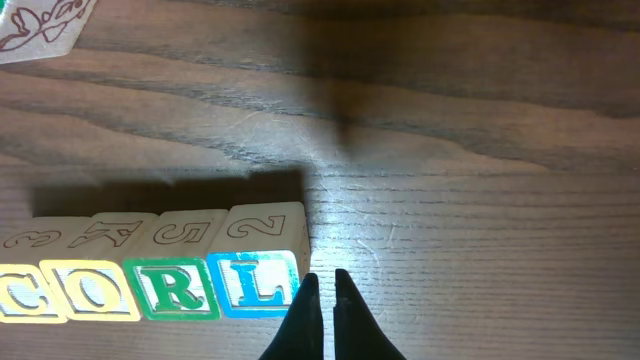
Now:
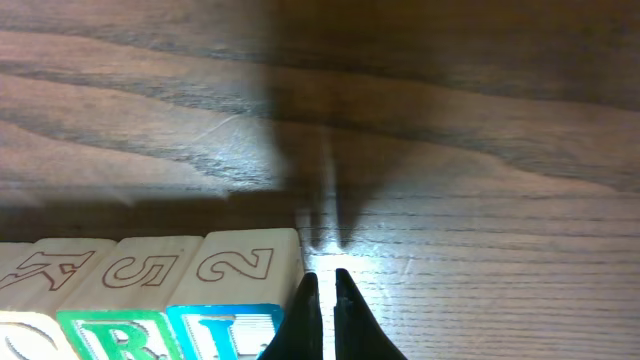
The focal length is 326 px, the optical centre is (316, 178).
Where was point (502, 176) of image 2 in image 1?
[461, 158]
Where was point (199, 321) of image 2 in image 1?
[230, 266]
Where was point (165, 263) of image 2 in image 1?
[200, 227]
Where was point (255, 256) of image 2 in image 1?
[271, 220]
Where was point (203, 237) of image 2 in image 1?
[228, 209]
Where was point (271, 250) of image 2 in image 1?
[283, 216]
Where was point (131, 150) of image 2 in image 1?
[175, 139]
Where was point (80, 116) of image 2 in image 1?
[137, 113]
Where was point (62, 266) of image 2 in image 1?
[119, 231]
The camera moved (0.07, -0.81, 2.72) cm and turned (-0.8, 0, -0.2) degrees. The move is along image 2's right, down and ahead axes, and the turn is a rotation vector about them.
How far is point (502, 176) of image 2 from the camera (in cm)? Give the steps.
Same point in image 1: (461, 158)
Lens distortion: small
Without the rotation = (461, 158) rotated by (0.8, 0, 0.2) degrees = (461, 154)
Disparity in x = 461 - 502 = -41 px
Pixels from centre = 461 - 316 = 145 px
Depth = (focal length · move right - pixels from centre · move ahead) / disparity = (326 · 0.07 - 145 · 2.72) / (-41) = (22.82 - 394.4) / (-41) = -371.58 / (-41) = 9.1 cm
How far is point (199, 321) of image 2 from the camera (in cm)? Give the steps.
Same point in image 1: (230, 266)
Lens distortion: small
Without the rotation = (230, 266) rotated by (0.8, 0, 0.2) degrees = (230, 261)
Disparity in y = 261 - 321 = -60 px
Pixels from centre = 261 - 178 = 83 px
Depth = (focal length · move down - pixels from centre · move ahead) / disparity = (326 · (-0.81) - 83 · 2.72) / (-60) = (-264.06 - 225.76) / (-60) = -489.82 / (-60) = 8.2 cm
